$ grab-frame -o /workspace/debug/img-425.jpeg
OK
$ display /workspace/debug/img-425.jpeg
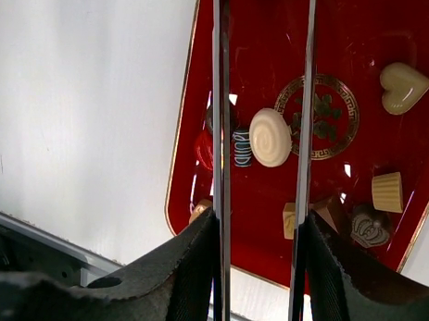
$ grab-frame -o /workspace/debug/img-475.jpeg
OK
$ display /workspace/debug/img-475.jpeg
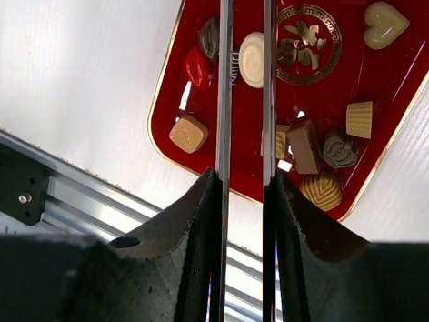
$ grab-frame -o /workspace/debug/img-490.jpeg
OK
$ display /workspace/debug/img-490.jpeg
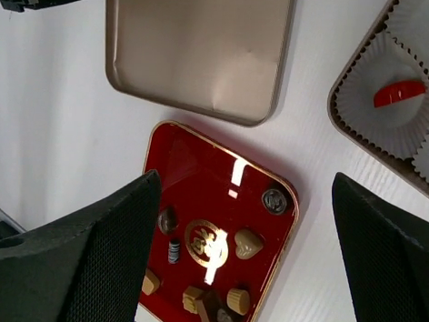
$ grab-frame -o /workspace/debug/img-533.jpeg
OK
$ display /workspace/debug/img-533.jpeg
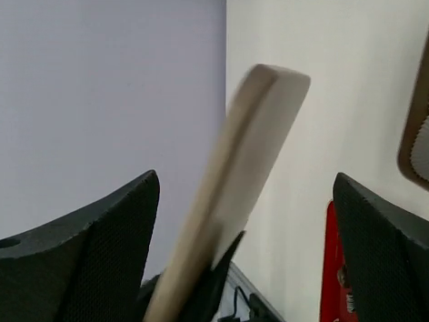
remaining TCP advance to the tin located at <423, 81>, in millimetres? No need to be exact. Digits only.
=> 178
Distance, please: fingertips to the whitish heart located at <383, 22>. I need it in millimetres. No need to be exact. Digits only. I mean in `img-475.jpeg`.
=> 142
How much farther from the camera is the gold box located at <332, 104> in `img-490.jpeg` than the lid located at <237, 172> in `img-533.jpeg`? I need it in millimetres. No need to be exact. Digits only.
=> 31
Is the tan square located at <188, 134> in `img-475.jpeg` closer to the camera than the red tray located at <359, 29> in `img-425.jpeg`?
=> no
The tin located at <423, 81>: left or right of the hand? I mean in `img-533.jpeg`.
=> right
